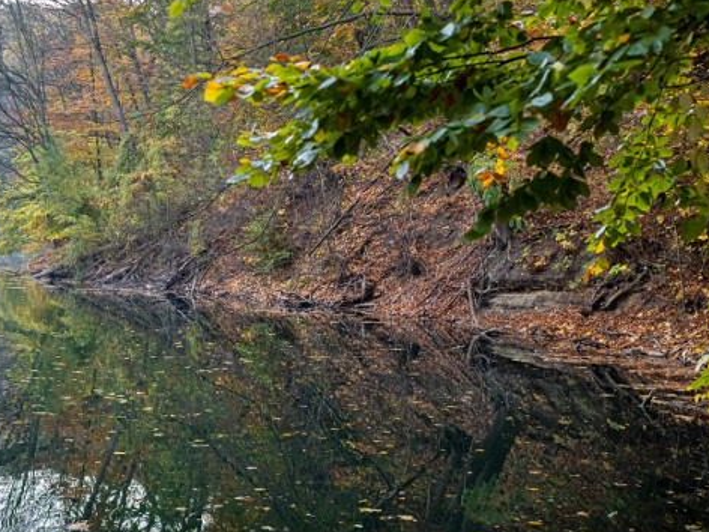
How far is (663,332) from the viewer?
13.1 meters

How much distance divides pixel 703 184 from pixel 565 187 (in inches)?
30.2

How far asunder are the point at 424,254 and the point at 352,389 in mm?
8414

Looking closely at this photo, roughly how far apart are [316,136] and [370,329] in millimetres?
13507

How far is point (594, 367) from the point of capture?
39.1 ft

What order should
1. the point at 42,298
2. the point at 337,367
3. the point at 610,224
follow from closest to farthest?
the point at 610,224, the point at 337,367, the point at 42,298

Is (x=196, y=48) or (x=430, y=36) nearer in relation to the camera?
(x=430, y=36)

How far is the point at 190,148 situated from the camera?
2197 cm

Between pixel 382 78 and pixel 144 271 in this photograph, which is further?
pixel 144 271

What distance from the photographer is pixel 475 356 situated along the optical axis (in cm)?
1299

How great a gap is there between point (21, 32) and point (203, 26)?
13.0 metres

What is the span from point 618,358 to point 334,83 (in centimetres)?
1102

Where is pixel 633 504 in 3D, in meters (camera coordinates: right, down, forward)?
(2.11, 1.80, 6.57)

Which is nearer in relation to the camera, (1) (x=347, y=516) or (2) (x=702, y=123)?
(2) (x=702, y=123)

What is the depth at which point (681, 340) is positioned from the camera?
12601mm

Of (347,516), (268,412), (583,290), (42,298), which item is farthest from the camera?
(42,298)

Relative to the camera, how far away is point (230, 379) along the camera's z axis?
37.7ft

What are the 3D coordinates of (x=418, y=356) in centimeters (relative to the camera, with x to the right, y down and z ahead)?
(98, 141, 1300)

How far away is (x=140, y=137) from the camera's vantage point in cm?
2334

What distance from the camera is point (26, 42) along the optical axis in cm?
3039

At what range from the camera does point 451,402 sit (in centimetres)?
997

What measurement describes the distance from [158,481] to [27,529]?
1.30m

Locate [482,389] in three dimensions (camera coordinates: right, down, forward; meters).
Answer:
(1.61, 1.56, 10.64)
